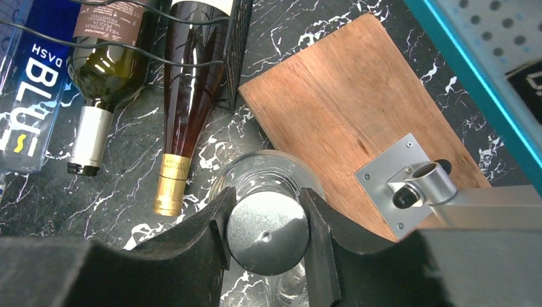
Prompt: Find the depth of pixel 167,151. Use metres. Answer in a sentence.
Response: Pixel 167,151 sits about 0.294 m away.

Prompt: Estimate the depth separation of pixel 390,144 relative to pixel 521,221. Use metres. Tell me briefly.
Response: Roughly 0.144 m farther from the camera.

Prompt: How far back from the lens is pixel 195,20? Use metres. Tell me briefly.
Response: Roughly 0.292 m.

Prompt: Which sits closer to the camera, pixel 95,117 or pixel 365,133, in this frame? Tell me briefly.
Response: Pixel 95,117.

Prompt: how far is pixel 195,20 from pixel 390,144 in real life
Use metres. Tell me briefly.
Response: Roughly 0.279 m in a straight line.

